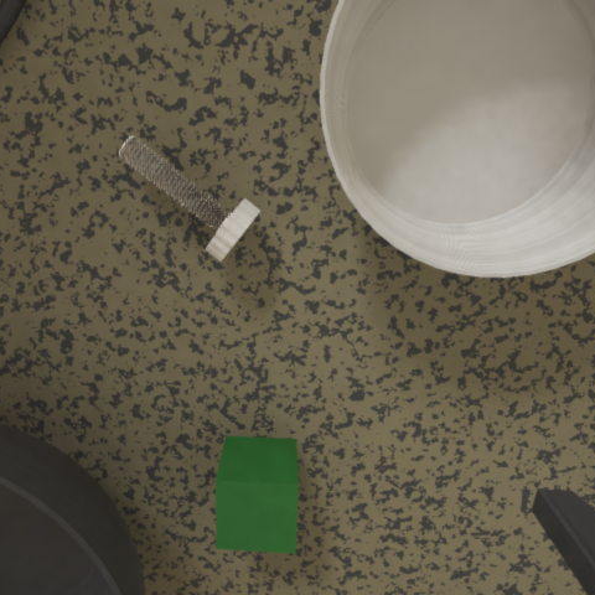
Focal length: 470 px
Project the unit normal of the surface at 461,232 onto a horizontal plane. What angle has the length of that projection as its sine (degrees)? Approx. 73 deg.
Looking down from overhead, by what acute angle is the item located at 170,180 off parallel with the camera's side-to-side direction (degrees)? Approx. 40 deg.
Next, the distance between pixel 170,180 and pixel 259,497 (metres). Approx. 0.123 m.
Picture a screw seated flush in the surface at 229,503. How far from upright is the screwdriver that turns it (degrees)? Approx. 0 deg.
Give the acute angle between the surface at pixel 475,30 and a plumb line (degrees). Approx. 90 deg.
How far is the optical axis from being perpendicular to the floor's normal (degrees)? Approx. 75 deg.
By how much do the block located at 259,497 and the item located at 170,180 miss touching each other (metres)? Approx. 0.081 m.
